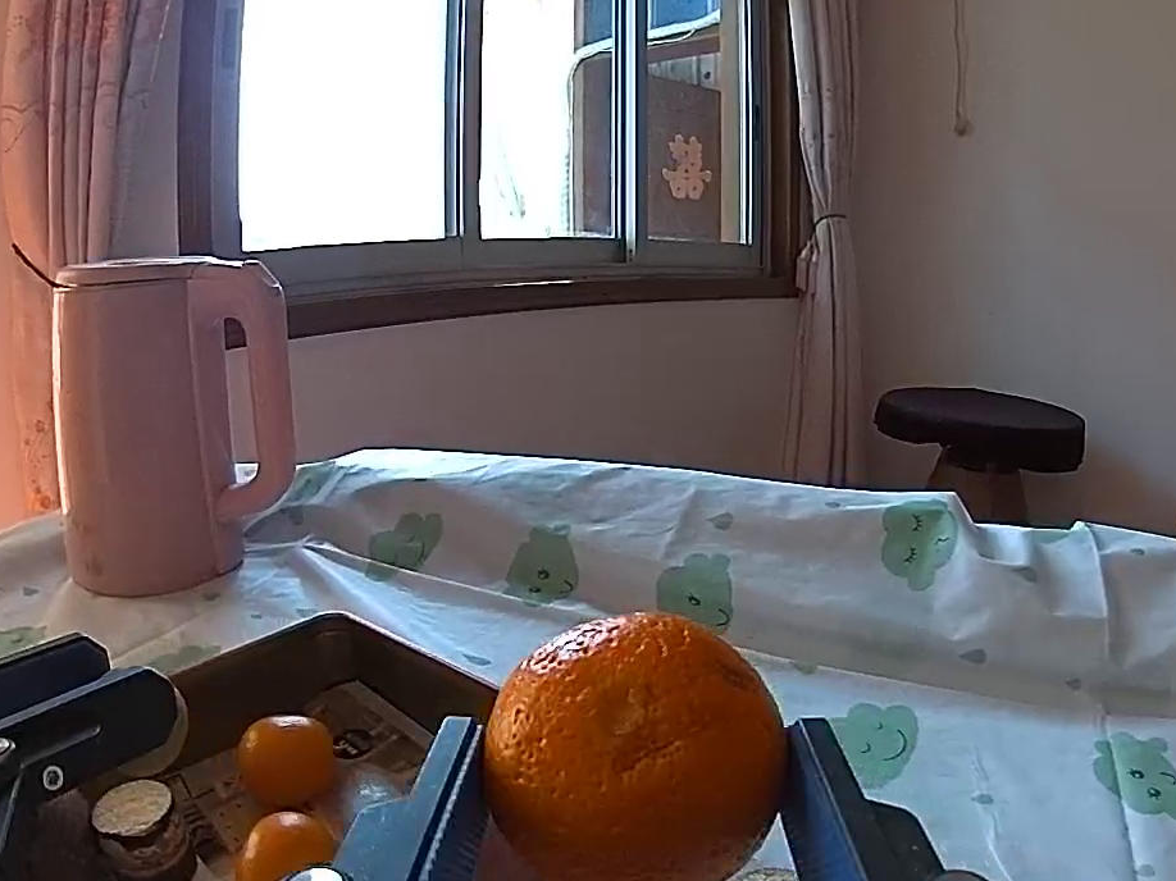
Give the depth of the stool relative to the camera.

72.0 inches

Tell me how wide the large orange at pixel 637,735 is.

1.7 inches

